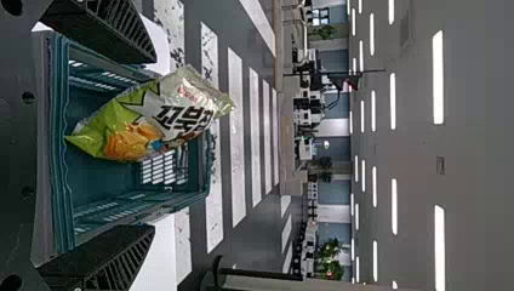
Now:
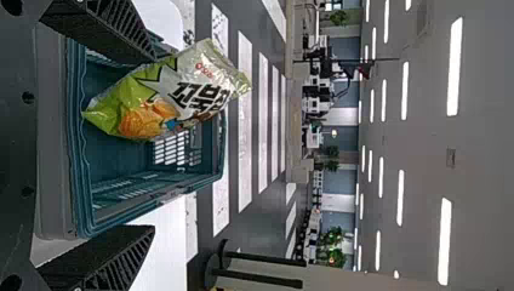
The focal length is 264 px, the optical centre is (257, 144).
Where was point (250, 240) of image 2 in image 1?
[245, 255]
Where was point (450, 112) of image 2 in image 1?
[436, 120]
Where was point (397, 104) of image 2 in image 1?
[386, 114]
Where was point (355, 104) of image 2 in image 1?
[346, 115]
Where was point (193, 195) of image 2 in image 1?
[185, 212]
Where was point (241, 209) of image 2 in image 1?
[236, 224]
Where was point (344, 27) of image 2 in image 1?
[332, 40]
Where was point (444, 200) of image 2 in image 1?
[437, 208]
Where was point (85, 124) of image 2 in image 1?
[70, 148]
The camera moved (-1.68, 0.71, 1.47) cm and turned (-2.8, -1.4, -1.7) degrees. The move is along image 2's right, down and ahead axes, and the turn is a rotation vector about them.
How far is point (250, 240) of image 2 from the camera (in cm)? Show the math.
In image 1: (245, 255)
Lens distortion: small
Corrected for the turn = (245, 255) rotated by (2.8, 1.4, 1.7) degrees = (249, 240)
Parallax in x = 249 - 250 = -1 px, too small to triangulate
Estimated depth ≈ 383.4 cm
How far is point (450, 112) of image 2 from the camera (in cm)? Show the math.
In image 1: (436, 120)
Lens distortion: small
Corrected for the turn = (436, 120) rotated by (2.8, 1.4, 1.7) degrees = (447, 112)
Parallax in x = 447 - 450 = -3 px, too small to triangulate
Estimated depth ≈ 355.3 cm
